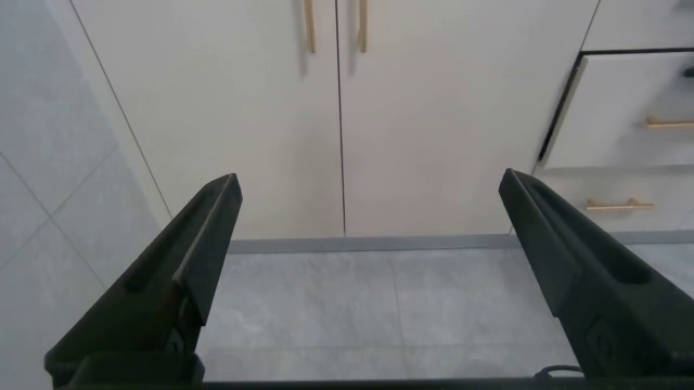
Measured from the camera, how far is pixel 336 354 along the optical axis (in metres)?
0.796

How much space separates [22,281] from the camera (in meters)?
0.475

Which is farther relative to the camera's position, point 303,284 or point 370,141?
point 303,284

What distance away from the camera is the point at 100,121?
2.093 feet

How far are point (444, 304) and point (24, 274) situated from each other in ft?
2.652

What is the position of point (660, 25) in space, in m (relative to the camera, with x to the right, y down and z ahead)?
(0.524, -0.289, 0.577)

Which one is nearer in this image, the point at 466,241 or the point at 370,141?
the point at 370,141

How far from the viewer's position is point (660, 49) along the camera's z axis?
23.97 inches

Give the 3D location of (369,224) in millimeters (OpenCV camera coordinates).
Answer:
(61, 62, 876)

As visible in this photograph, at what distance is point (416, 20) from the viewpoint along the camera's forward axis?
1.839 feet

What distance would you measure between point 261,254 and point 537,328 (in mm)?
728

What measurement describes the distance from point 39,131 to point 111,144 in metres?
0.158

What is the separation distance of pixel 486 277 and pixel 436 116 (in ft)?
1.603

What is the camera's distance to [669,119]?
699 millimetres

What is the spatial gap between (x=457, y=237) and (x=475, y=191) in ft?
0.694

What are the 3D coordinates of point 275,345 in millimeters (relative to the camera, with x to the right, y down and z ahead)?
(-158, 336, 816)

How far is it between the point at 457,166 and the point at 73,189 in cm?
70.9

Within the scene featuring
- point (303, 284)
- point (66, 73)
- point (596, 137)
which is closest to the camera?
point (66, 73)

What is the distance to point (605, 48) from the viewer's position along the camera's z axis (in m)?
0.595

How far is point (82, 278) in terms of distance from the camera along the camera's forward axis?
0.585m

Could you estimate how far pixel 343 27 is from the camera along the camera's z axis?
0.567 m

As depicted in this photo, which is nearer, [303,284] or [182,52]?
[182,52]

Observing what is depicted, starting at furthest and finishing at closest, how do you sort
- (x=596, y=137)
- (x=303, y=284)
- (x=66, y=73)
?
(x=303, y=284) → (x=596, y=137) → (x=66, y=73)
